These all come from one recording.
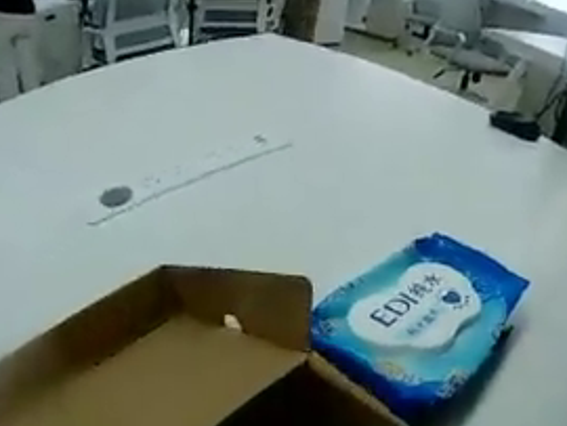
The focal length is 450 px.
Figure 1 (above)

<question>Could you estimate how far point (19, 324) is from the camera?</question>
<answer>330 mm</answer>
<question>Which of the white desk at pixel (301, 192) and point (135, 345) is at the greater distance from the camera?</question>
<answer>the white desk at pixel (301, 192)</answer>
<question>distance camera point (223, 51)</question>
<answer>1018 mm</answer>
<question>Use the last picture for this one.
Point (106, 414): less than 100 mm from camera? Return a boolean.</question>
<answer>false</answer>
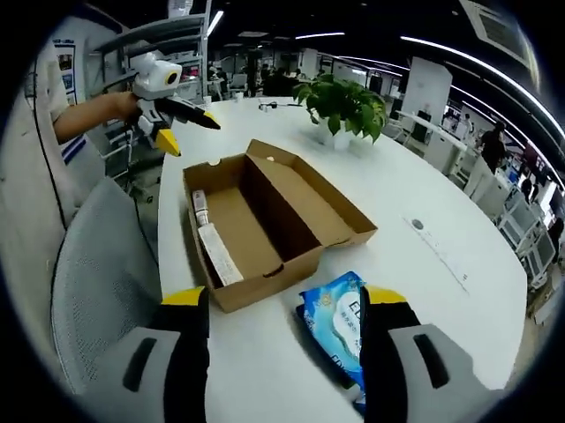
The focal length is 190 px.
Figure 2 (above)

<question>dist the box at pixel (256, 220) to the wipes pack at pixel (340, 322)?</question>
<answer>253 mm</answer>
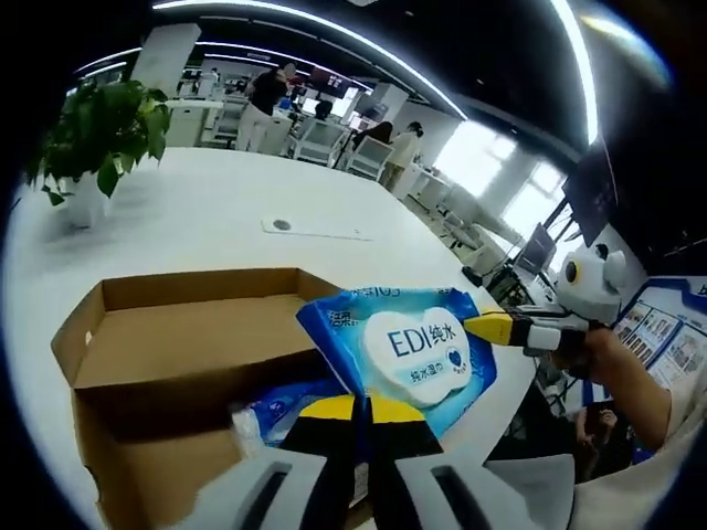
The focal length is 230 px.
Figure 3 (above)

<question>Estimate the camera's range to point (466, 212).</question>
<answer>4143 mm</answer>
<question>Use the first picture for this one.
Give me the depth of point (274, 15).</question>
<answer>2931 mm</answer>
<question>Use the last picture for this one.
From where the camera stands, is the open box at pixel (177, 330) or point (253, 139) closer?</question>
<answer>the open box at pixel (177, 330)</answer>
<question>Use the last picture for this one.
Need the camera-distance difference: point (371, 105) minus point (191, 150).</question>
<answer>2142 mm</answer>
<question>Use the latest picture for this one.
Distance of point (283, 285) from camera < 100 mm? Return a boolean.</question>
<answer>false</answer>
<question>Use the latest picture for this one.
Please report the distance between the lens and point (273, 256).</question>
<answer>401 mm</answer>
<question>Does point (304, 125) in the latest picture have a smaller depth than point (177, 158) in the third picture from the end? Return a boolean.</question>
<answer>false</answer>
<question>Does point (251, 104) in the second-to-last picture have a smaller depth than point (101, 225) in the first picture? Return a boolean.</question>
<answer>false</answer>
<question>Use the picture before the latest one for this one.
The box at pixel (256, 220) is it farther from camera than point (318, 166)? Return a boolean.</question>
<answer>false</answer>
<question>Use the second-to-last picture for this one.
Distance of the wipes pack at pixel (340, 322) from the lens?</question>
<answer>199 mm</answer>
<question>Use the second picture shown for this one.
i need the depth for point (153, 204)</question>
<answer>1433 mm</answer>
